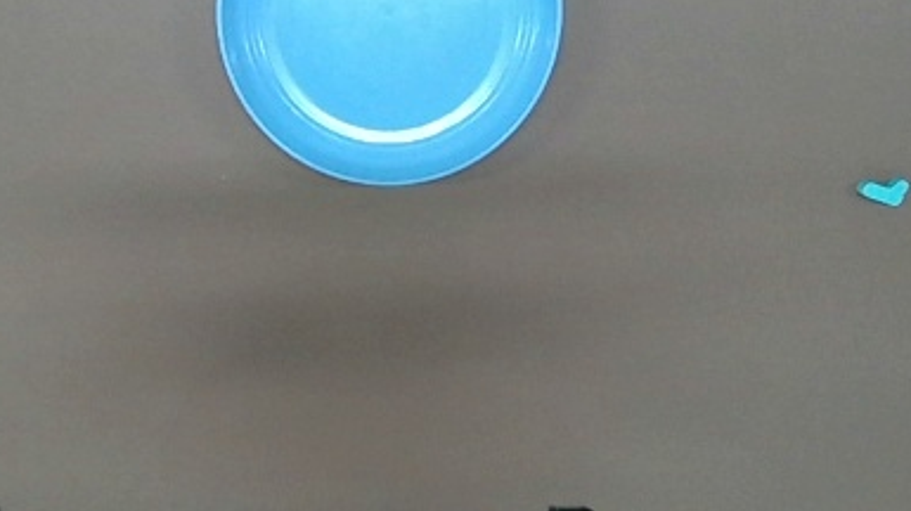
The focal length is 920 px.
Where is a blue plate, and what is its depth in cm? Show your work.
Location: (389, 10)
Opposite edges: (216, 11), (561, 11)
Apparent span = 561 - 216 = 345 px
Actual span ≈ 19.8 cm
Depth = focal length * actual span / apparent span = 920 * 19.8 / 345 = 52.8 cm
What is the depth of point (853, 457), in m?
0.590
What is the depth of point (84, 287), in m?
0.592
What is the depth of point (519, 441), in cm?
59.8
